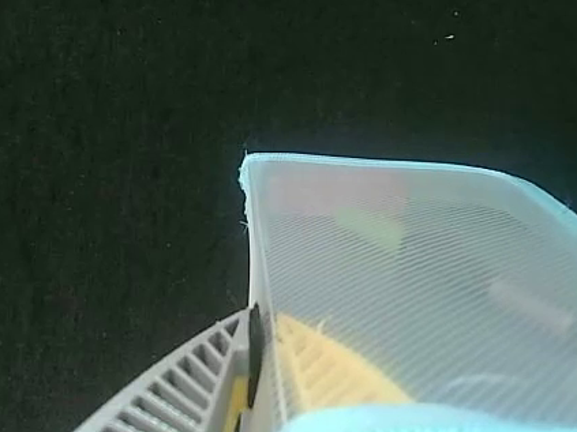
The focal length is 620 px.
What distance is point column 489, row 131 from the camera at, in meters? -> 0.290 meters
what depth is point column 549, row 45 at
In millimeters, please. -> 286 millimeters
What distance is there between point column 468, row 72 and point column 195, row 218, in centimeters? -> 15.2 centimeters
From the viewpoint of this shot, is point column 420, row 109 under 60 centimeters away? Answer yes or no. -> yes
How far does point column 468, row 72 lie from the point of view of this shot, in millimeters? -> 294 millimeters
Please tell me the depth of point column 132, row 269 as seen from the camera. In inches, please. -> 12.5 inches
